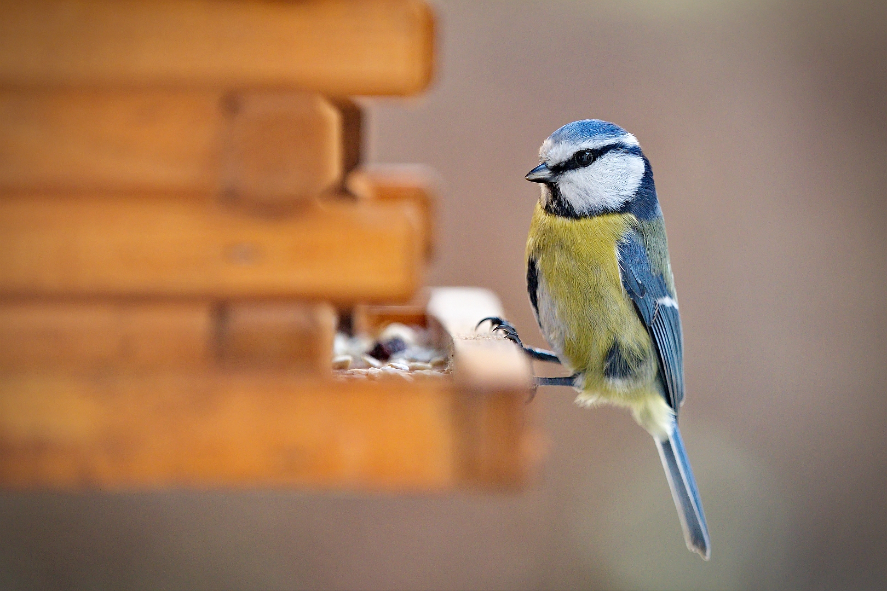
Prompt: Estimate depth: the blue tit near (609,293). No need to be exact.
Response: 32 centimetres

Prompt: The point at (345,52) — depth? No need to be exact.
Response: 24 centimetres

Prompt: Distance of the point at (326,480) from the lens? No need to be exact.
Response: 24 centimetres

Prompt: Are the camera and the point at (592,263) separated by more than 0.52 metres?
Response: nope

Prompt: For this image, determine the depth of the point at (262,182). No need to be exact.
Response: 24 centimetres

